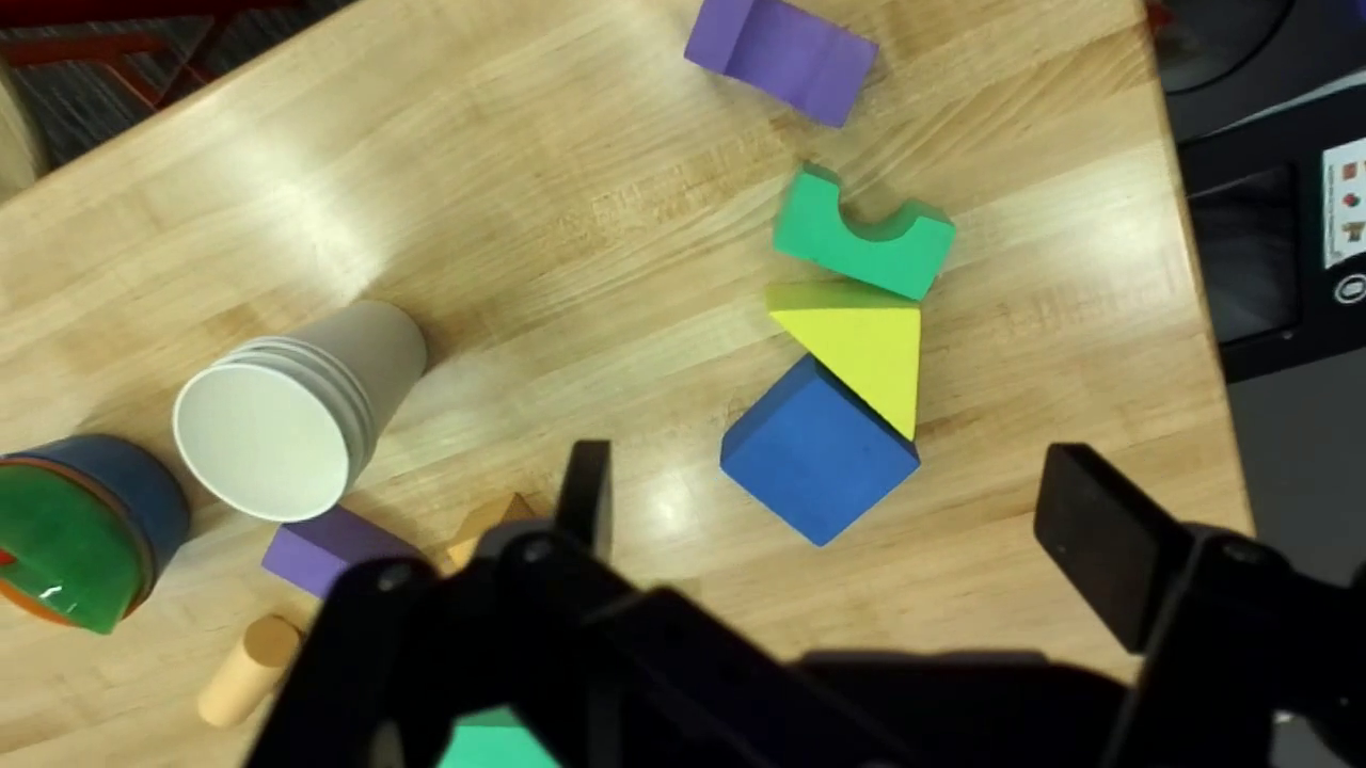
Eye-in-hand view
**Question:** Cutting the print down the middle and keeping only the left piece, would you still have most of the small notched green block @ 889,254?
**Answer:** No

**Question:** Compared with panning right, does panning the camera left carry more or less chance of the small notched green block @ 889,254 blocking the middle of the view?
**Answer:** Less

